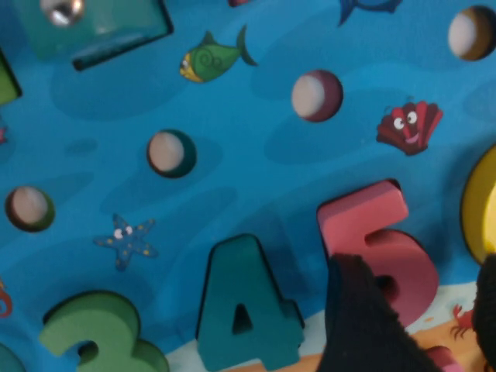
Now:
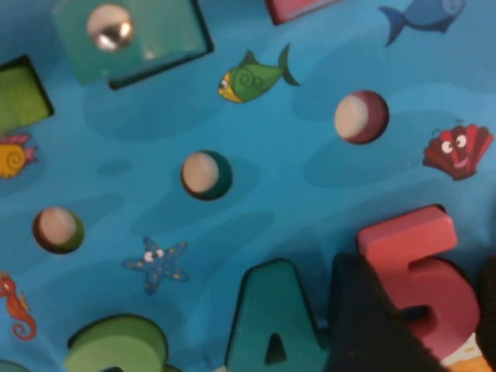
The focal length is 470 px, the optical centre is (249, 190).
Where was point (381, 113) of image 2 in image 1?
[336, 92]
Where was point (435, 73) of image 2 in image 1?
[386, 52]
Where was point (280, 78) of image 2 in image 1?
[239, 58]
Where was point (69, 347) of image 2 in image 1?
[44, 323]
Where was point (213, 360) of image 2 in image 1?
[184, 334]
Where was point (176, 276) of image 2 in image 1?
[145, 252]
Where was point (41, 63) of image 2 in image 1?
[9, 47]
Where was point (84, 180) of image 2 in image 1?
[53, 160]
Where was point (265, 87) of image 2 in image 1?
[224, 67]
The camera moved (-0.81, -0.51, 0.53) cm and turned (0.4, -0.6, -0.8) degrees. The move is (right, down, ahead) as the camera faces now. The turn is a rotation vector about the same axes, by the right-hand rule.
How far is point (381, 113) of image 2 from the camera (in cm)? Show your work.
In image 1: (336, 92)
Lens distortion: small
Corrected for the turn = (336, 92) rotated by (-0.4, 0.6, 0.8) degrees = (342, 96)
Parallax in x = 342 - 381 = -39 px
Pixels from centre = 342 - 249 = 93 px
Depth = (focal length * move right - pixels from centre * move ahead) / parallax = (470 * (-0.81) - 93 * 0.53) / (-39) = (-380.7 - 49.29) / (-39) = -429.99 / (-39) = 11.0 cm
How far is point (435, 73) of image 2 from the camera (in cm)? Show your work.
In image 1: (386, 52)
Lens distortion: small
Corrected for the turn = (386, 52) rotated by (-0.4, 0.6, 0.8) degrees = (393, 57)
Parallax in x = 393 - 435 = -42 px
Pixels from centre = 393 - 249 = 144 px
Depth = (focal length * move right - pixels from centre * move ahead) / parallax = (470 * (-0.81) - 144 * 0.53) / (-42) = (-380.7 - 76.32) / (-42) = -457.02 / (-42) = 10.9 cm
